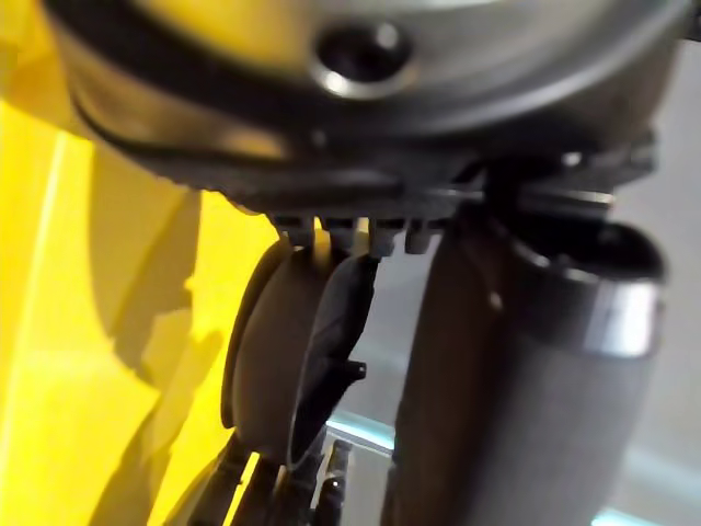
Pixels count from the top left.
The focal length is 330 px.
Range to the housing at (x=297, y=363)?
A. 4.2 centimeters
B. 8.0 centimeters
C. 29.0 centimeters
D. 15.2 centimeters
D
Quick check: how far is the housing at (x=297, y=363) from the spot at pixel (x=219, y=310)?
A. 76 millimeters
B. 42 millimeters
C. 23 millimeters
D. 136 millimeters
B
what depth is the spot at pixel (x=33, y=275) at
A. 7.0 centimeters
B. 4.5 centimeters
A
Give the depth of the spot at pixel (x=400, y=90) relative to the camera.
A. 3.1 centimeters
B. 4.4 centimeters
B
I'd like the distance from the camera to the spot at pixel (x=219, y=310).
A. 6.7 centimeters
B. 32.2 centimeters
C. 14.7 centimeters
C
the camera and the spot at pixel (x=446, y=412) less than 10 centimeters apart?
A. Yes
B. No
A
